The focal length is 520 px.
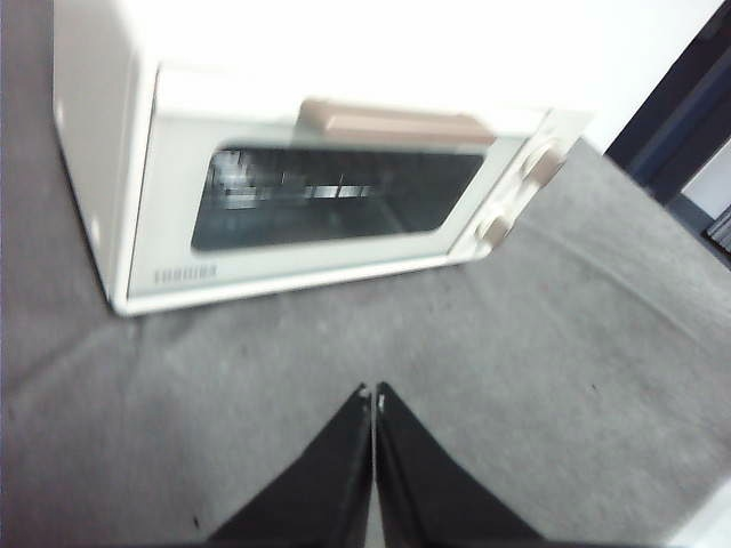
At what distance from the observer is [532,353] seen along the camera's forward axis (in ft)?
1.689

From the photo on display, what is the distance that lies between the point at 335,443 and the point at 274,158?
0.240 m

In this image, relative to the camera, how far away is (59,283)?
36.1 centimetres

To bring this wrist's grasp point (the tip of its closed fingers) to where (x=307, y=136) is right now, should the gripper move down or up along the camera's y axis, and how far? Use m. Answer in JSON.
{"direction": "up", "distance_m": 0.110}

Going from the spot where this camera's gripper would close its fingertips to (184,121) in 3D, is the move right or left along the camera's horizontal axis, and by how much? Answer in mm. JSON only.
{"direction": "left", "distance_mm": 94}

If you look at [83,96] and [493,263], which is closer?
[83,96]

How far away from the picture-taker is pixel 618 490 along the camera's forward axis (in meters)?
0.436

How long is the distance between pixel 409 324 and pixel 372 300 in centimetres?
4.0

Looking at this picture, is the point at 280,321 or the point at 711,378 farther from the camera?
the point at 711,378

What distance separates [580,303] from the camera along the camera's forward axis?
0.614 metres

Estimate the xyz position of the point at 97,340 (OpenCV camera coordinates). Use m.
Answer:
(-0.182, 0.044, 0.343)

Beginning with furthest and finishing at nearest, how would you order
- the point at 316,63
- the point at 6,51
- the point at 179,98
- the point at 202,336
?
the point at 6,51 → the point at 202,336 → the point at 316,63 → the point at 179,98

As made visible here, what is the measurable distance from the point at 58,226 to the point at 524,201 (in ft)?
1.283

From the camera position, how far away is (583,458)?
445 mm

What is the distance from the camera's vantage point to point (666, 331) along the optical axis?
0.649 metres

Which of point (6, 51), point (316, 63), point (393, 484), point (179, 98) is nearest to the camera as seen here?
point (393, 484)

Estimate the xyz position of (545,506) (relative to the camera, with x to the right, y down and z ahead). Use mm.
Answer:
(130, 176, 395)

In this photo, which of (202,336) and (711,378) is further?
(711,378)

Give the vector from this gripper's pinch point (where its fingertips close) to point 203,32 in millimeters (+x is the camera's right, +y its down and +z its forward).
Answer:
(-82, -145, 125)

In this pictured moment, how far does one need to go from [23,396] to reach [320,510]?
30.5 centimetres

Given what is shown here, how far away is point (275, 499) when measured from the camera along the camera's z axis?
7.5 cm

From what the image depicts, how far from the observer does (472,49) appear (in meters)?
0.399

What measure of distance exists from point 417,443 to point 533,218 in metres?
0.671

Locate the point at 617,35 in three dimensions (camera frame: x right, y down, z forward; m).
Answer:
(0.584, -0.574, 1.252)

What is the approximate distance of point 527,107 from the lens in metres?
0.384

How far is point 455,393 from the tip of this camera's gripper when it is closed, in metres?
0.328

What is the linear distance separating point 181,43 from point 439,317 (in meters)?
0.335
